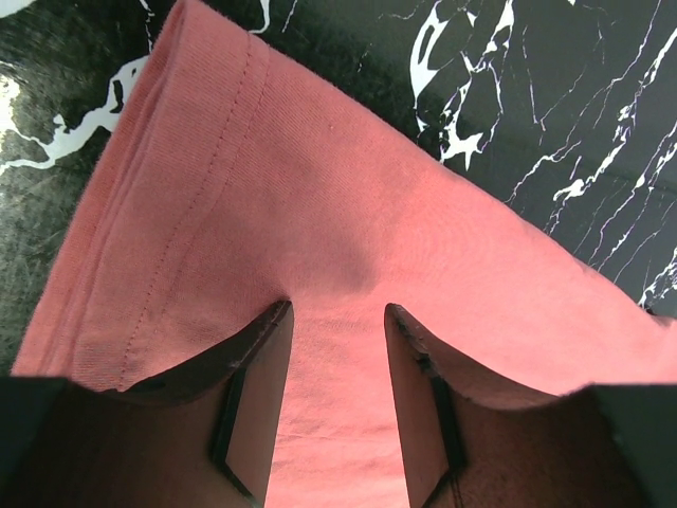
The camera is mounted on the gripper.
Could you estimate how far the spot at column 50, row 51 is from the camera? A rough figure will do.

0.09 m

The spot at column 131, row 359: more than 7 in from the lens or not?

No

